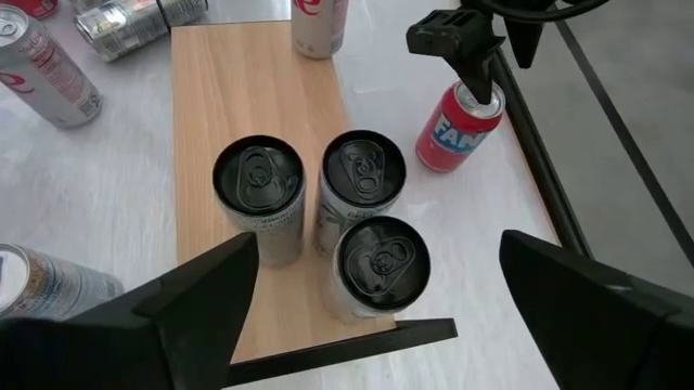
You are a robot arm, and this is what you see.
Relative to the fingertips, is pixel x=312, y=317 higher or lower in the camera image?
lower
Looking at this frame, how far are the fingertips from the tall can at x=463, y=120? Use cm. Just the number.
28.6
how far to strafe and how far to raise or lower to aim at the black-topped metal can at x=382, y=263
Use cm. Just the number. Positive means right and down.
(+1.0, +5.2)
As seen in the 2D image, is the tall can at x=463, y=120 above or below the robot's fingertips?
above
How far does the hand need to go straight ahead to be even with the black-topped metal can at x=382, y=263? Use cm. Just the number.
7.9
